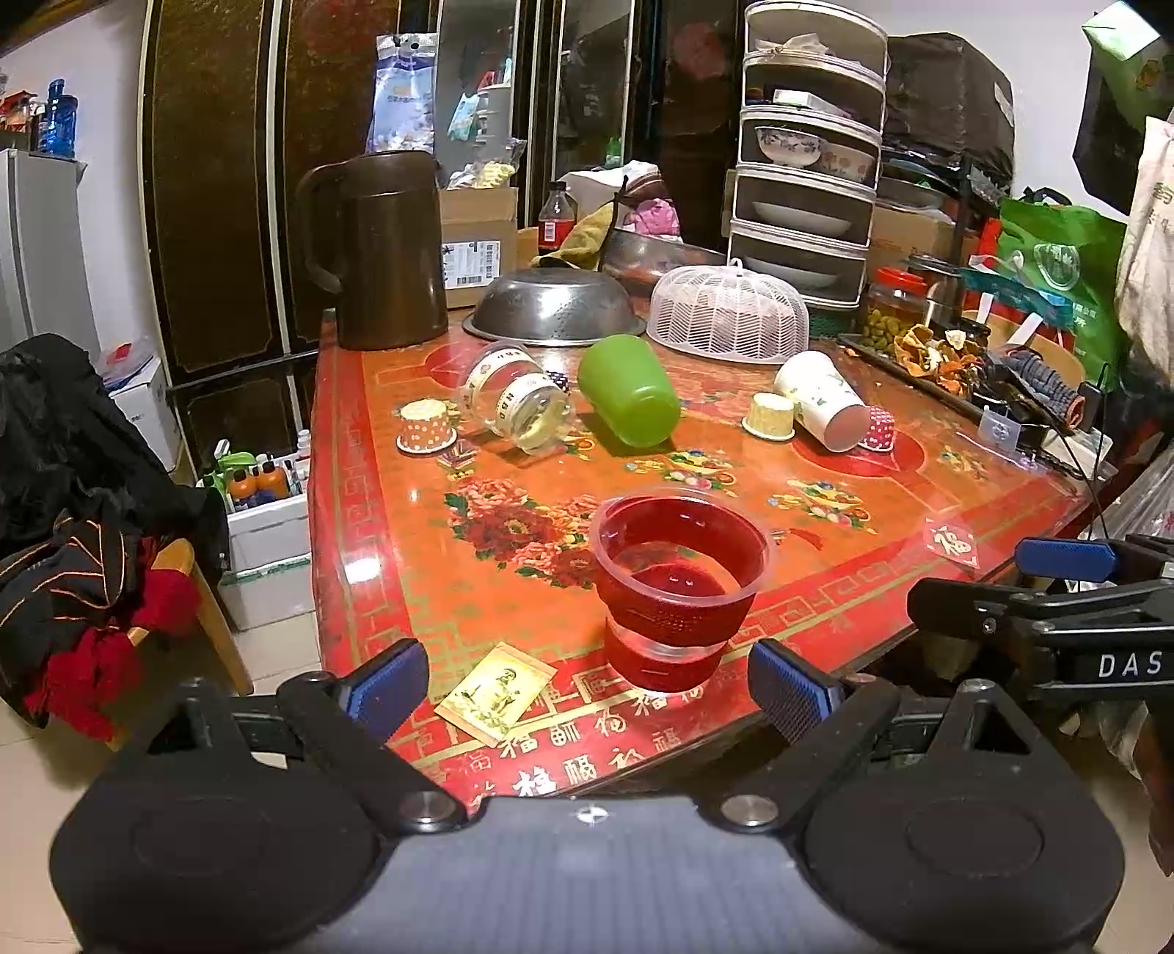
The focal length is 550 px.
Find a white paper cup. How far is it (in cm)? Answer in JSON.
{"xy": [822, 401], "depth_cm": 43.6}
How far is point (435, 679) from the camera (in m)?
0.248
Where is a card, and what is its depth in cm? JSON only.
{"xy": [496, 694], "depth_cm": 24.4}
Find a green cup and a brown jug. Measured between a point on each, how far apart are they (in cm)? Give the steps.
Green cup: at (629, 390), depth: about 40.7 cm
Brown jug: at (382, 246), depth: about 58.7 cm
Gap across the image: about 37.5 cm
Depth gap = 58.7 - 40.7 = 18.0 cm
Total distance = sqrt(gap across the image^2 + depth gap^2) = sqrt(37.5^2 + 18.0^2) = 41.6 cm
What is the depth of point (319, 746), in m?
0.071
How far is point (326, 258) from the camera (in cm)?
59.5
